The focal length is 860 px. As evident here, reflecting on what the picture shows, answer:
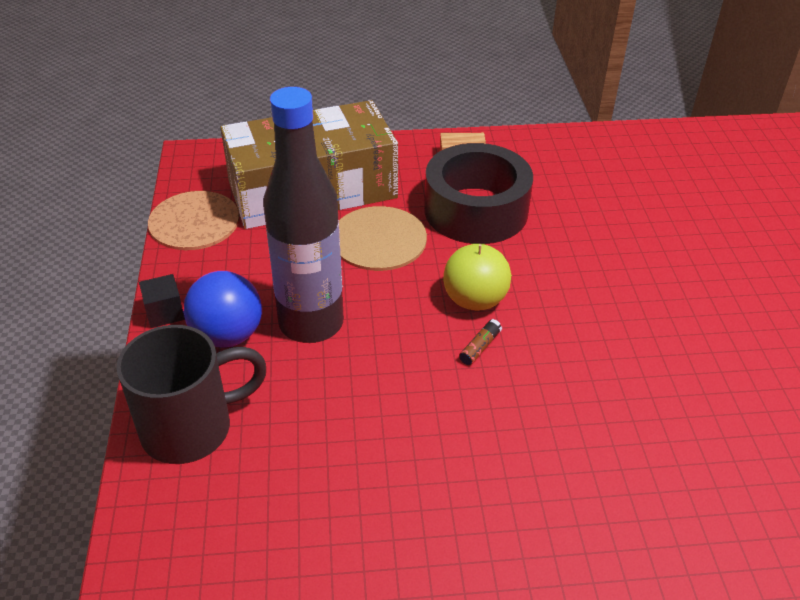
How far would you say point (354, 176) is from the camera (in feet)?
2.90

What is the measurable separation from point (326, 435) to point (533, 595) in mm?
205

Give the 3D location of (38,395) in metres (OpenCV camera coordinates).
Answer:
(-0.629, 0.166, 1.499)

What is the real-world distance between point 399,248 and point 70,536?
784mm

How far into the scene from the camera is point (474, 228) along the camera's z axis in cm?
85.4

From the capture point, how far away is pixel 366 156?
870 mm

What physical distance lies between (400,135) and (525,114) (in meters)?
1.22

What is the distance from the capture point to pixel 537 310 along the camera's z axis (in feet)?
2.63

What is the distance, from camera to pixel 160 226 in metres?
0.88

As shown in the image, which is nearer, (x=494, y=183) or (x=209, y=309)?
(x=209, y=309)

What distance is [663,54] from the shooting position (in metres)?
2.38

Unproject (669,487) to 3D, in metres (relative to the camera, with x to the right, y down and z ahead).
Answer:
(0.208, 0.144, 0.664)

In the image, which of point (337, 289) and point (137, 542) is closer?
point (137, 542)

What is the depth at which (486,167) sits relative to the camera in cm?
91.3

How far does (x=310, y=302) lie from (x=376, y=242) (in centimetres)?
15.1

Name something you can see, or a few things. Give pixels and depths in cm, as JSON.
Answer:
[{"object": "ball", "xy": [223, 308], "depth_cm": 71.9}, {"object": "mug", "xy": [191, 409], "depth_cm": 63.8}]

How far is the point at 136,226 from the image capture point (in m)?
1.83

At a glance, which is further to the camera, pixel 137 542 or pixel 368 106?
pixel 368 106
